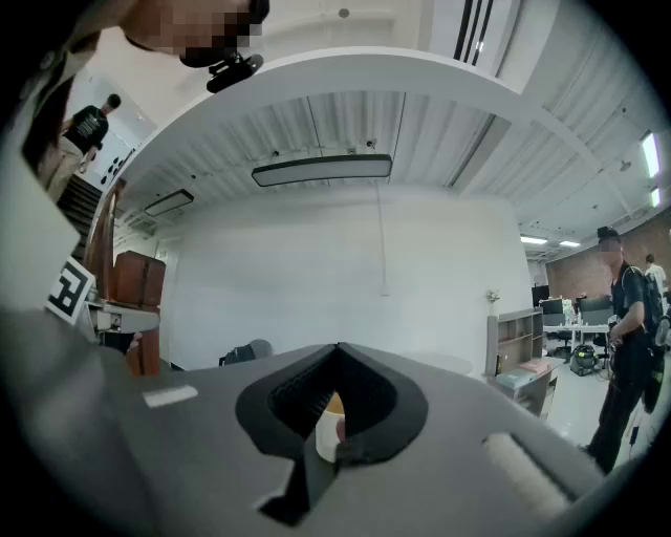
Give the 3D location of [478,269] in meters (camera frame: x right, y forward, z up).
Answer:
(1.522, 1.367, -0.058)

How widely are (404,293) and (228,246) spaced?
204.2 cm

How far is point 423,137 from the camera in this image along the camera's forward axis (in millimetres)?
1068

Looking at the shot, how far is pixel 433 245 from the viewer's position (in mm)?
1477

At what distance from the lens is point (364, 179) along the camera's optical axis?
1.687 meters

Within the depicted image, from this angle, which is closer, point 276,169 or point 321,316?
point 276,169

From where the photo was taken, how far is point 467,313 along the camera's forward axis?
4.192ft

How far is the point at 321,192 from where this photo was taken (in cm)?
175.2

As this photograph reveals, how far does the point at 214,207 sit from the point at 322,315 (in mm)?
2175

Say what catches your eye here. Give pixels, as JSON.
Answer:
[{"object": "drawer", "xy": [139, 280]}]

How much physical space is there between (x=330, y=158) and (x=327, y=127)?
343mm

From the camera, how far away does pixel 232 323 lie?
1462 mm

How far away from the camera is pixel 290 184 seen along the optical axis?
173.3cm

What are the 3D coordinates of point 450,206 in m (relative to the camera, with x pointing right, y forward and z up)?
(1.332, 1.570, 0.681)

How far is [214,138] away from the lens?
3.277ft

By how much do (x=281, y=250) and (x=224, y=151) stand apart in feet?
3.885

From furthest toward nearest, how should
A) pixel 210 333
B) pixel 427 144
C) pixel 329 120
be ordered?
pixel 210 333, pixel 427 144, pixel 329 120

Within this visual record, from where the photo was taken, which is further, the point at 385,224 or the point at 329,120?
the point at 385,224
